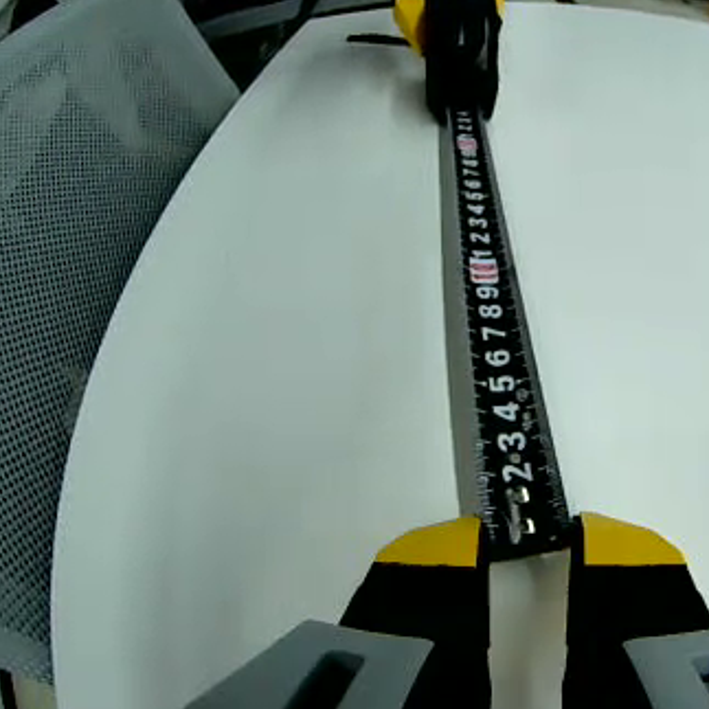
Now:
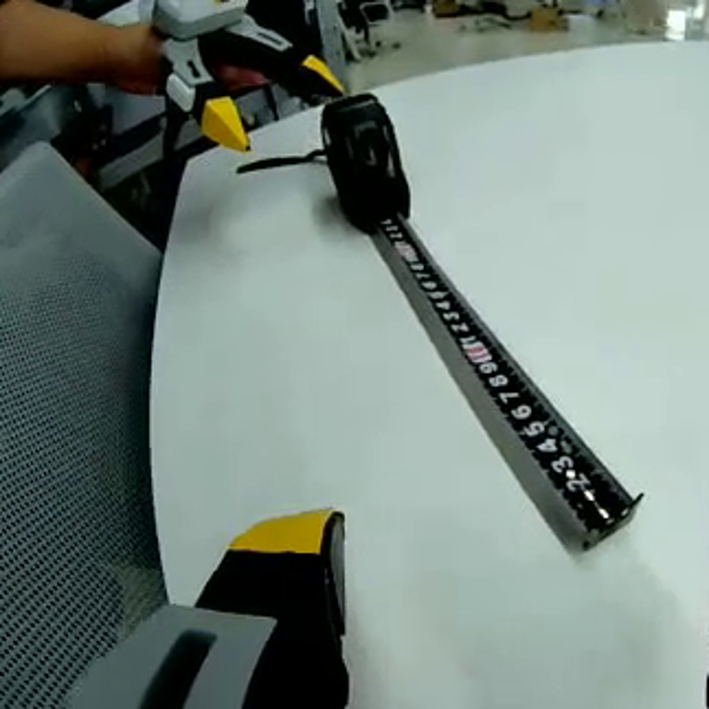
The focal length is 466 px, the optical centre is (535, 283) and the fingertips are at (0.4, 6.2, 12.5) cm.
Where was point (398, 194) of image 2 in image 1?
[485, 88]
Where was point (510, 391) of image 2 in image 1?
[497, 328]
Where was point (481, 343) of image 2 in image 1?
[495, 261]
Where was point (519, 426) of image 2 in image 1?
[483, 374]
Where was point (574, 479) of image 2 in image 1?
[515, 466]
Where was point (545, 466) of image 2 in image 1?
[487, 436]
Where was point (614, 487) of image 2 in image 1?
[556, 499]
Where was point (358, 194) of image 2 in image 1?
[442, 79]
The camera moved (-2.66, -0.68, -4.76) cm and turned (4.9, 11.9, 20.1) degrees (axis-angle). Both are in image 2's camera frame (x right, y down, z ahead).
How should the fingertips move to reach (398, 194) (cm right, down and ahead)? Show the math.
Match in image 1: (485, 88)
Lens distortion: small
Corrected for the turn = (485, 88) rotated by (-4.9, -11.9, -20.1) degrees = (328, 169)
Parallax in x = 328 - 398 = -70 px
Pixels from centre = 328 - 535 = -207 px
Depth = (focal length · move right - pixels from centre · move ahead) / parallax = (466 · (-2.66) - (-207) · (-4.76)) / (-70) = (-1239.56 - 985.32) / (-70) = -2224.88 / (-70) = 31.8 cm
Right of the camera ≈ -9.8 cm
Down from the camera ≈ -6.3 cm
Offset = (right, down, depth) - fingertips = (-9.8, -6.3, 31.8) - (0.4, 6.2, 12.5) = (-10.2, -12.5, 19.3) cm
Would closing now pinch that exact spot? no
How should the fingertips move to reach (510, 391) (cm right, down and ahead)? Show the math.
Match in image 1: (497, 328)
Lens distortion: small
Corrected for the turn = (497, 328) rotated by (-4.9, -11.9, -20.1) degrees = (423, 399)
Parallax in x = 423 - 510 = -87 px
Pixels from centre = 423 - 535 = -112 px
Depth = (focal length · move right - pixels from centre · move ahead) / parallax = (466 · (-2.66) - (-112) · (-4.76)) / (-87) = (-1239.56 - 533.12) / (-87) = -1772.68 / (-87) = 20.4 cm
Right of the camera = (x - centre x) · depth / focal length = (510 - 535) · 20.4 / 466 = -1.1 cm
Down from the camera = (y - centre y) · depth / focal length = (391 - 283) · 20.4 / 466 = 4.7 cm
Offset = (right, down, depth) - fingertips = (-1.1, 4.7, 20.4) - (0.4, 6.2, 12.5) = (-1.5, -1.5, 7.9) cm
Would closing now pinch that exact spot? no
